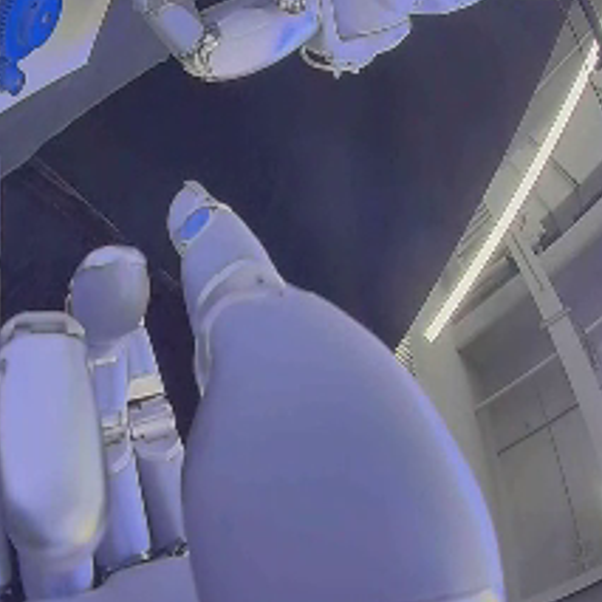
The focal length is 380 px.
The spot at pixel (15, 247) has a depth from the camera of 660 millimeters.
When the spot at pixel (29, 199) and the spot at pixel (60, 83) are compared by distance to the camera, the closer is the spot at pixel (60, 83).
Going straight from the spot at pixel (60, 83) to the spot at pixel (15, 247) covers 500 millimeters.
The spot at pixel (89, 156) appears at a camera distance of 814 millimeters.
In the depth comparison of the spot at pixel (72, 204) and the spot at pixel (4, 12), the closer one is the spot at pixel (4, 12).
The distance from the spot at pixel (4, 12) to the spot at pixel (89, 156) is 750 millimeters.
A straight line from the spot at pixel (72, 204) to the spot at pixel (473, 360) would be 2968 millimeters long.
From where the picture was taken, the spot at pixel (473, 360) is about 2973 millimeters away.
